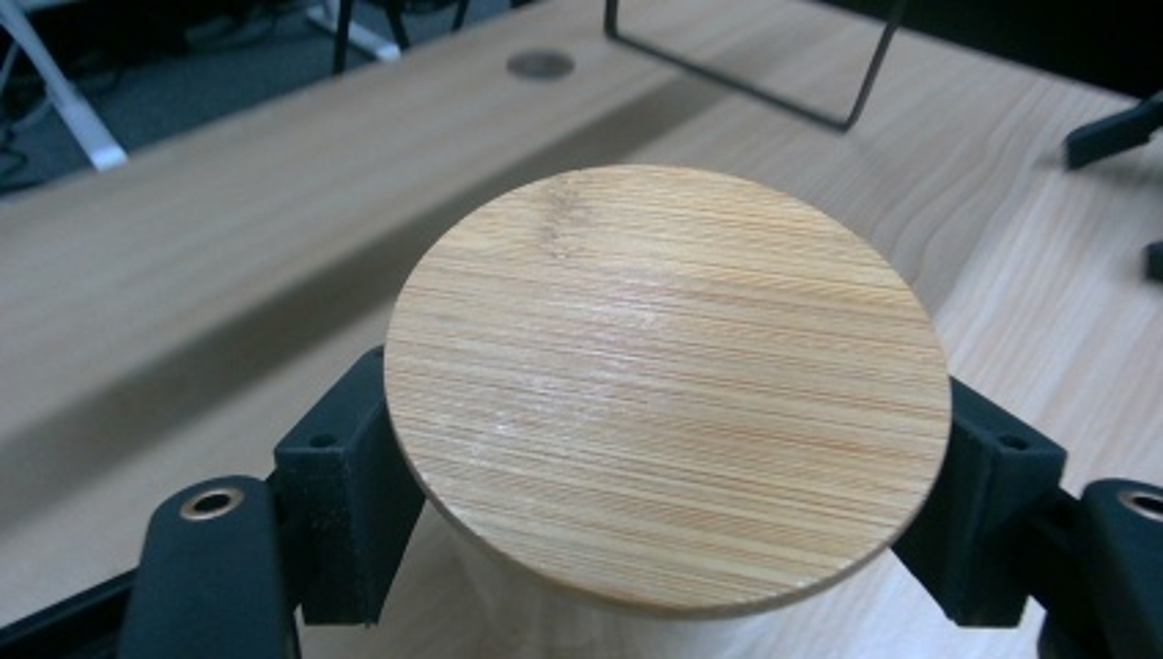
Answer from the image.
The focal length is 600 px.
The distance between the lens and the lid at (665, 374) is 7.6 cm.
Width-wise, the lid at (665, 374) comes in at 7.1 cm.
